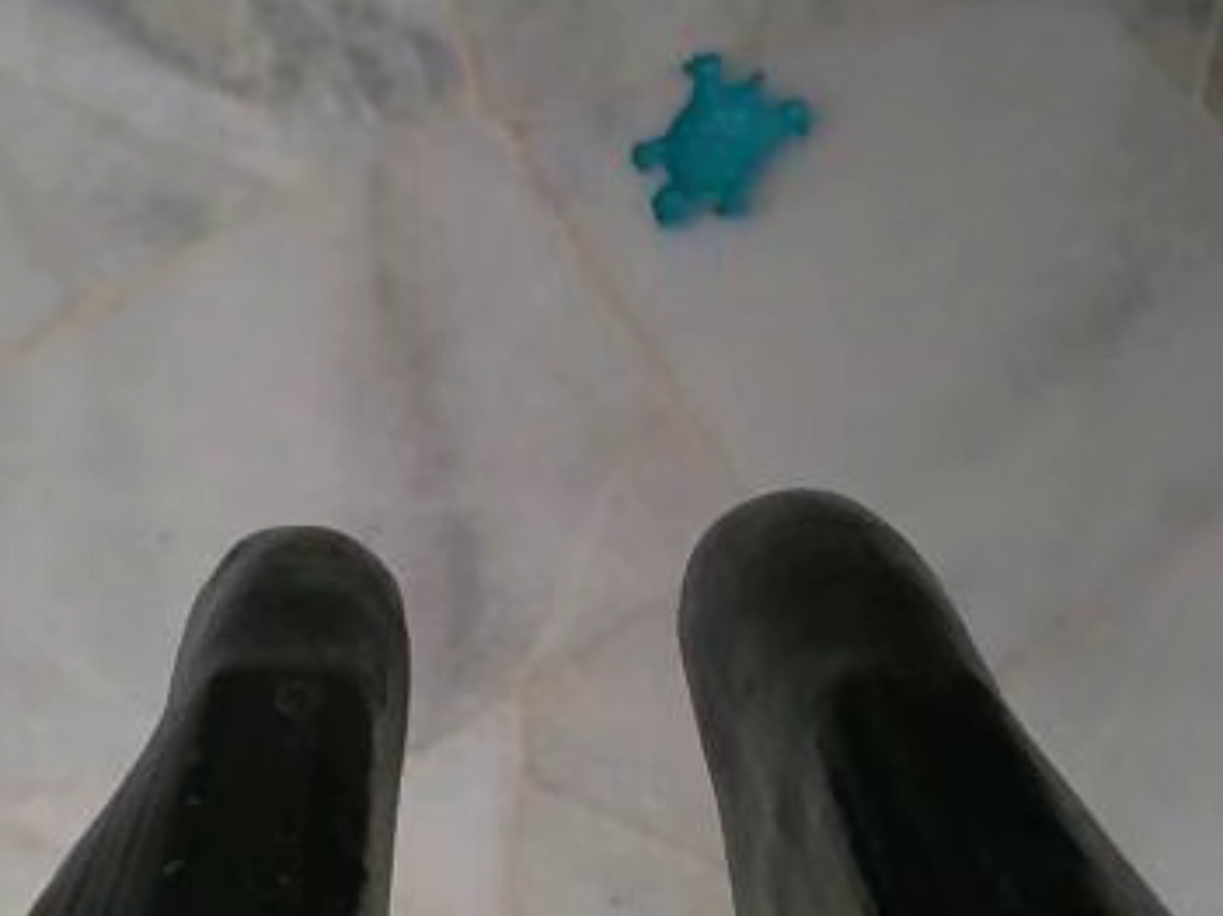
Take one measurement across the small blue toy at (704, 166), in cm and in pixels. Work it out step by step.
Physical span ≈ 9.6 cm
Endpoints: (666, 229), (761, 75)
Span in pixels = √((761 - 666)² + (229 - 75)²) = 181 px
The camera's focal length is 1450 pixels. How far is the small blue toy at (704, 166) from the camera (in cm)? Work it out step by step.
Depth = focal length × physical span / span in pixels = 1450 × 9.6 / 181 = 76.9 cm
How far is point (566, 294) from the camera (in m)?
0.763
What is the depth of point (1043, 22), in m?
0.770
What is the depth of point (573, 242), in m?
0.769
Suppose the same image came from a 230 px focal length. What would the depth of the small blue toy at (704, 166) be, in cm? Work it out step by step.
Depth = focal length × physical span / span in pixels = 230 × 9.6 / 181 = 12.2 cm
